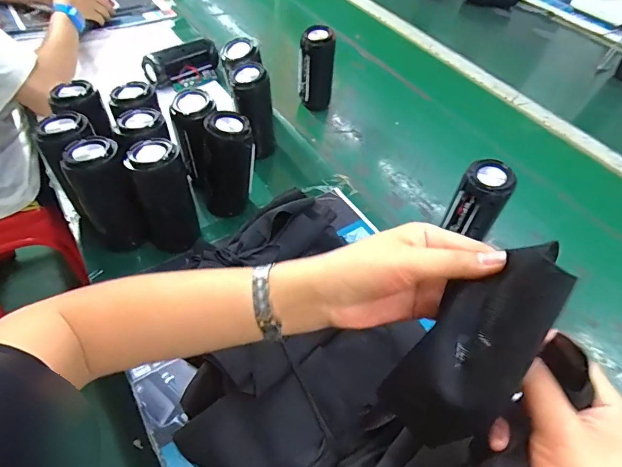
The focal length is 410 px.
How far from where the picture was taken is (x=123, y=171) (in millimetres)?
456

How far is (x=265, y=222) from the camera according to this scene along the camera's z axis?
462 millimetres

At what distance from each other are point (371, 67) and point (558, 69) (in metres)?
0.650

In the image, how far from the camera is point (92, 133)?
466mm

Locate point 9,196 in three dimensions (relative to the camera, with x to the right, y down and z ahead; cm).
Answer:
(-60.4, -7.5, 81.4)

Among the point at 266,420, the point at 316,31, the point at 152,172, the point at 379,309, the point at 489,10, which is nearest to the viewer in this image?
the point at 379,309

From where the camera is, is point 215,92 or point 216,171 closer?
point 216,171

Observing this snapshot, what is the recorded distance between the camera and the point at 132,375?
17.10 inches

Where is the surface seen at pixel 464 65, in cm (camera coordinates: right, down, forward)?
(35.0, -38.6, 93.1)

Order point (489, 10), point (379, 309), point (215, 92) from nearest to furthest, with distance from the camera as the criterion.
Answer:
point (379, 309)
point (215, 92)
point (489, 10)

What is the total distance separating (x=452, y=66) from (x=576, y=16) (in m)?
0.530

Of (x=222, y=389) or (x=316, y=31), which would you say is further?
(x=316, y=31)

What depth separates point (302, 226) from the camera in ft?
1.513

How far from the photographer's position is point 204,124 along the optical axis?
0.497 m

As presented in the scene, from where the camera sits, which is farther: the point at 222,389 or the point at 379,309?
the point at 222,389

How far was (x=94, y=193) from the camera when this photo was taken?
0.472 meters

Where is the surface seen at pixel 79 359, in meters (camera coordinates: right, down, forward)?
(-0.174, 0.094, 0.305)

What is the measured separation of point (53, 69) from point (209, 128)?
0.379 m

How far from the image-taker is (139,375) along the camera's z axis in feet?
1.435

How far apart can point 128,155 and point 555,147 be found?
99.1 centimetres

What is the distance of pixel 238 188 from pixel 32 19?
663mm

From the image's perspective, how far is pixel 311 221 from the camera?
46.5cm

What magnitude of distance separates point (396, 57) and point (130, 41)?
23.51 inches
